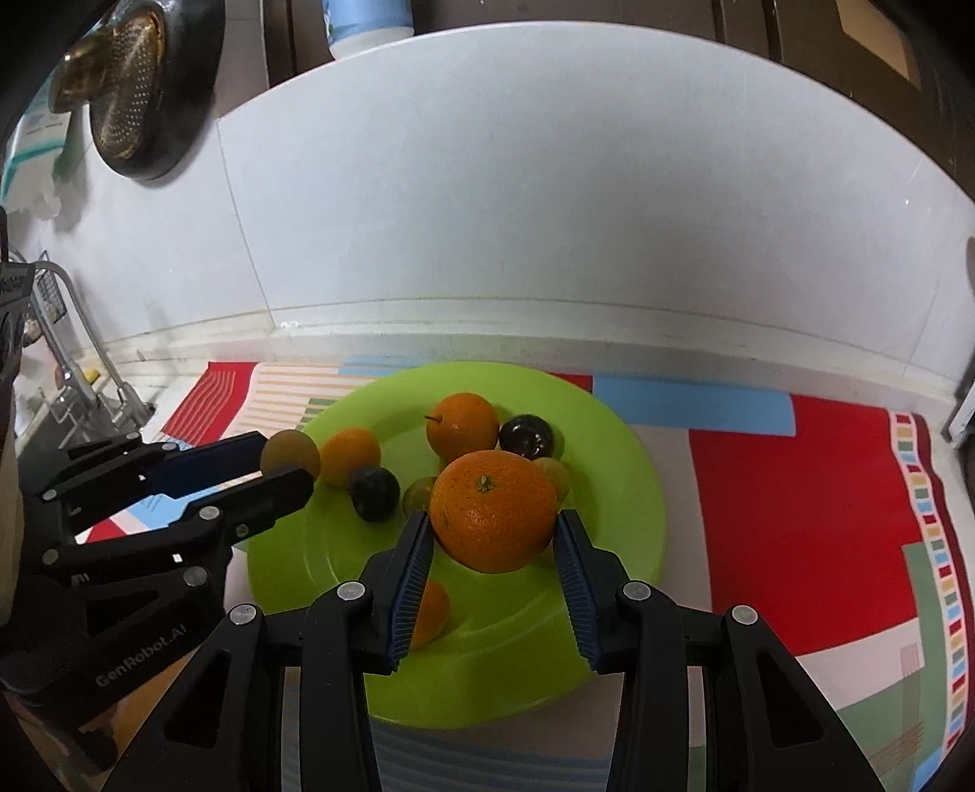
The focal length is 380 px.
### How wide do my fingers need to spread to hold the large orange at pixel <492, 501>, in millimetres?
about 38 millimetres

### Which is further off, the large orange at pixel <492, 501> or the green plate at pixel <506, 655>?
the green plate

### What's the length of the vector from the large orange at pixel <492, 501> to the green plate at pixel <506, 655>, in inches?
about 3.0 inches

